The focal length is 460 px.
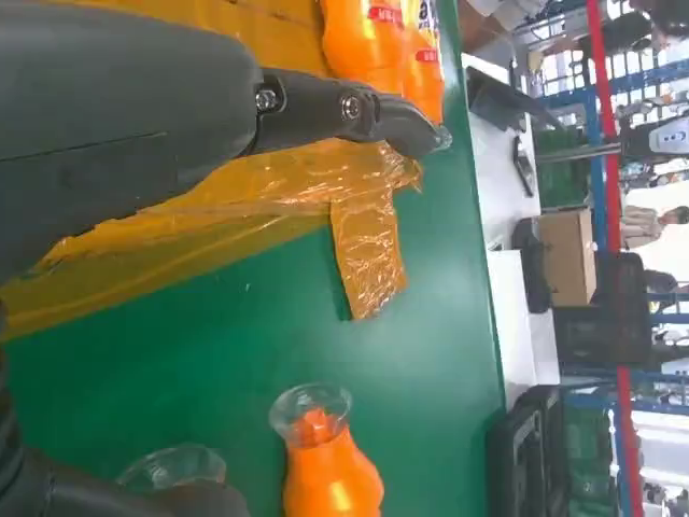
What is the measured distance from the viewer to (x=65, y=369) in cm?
22.6

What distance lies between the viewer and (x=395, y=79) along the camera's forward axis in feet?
1.353

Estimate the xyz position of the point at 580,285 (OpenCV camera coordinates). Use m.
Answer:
(0.508, 0.059, 1.004)

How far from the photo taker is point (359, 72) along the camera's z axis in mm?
402

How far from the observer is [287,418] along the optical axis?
0.321 m

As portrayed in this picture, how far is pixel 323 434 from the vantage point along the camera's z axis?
1.023 feet

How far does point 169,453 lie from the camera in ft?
0.868

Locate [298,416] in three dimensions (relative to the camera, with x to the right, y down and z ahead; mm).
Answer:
(-32, 110, 321)

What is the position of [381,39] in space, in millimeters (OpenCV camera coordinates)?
(31, -186, 392)

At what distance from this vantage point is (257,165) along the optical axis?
342 mm

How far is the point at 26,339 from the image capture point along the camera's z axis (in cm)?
21.3

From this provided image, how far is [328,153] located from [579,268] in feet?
2.606

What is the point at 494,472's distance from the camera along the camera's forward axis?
0.687 meters
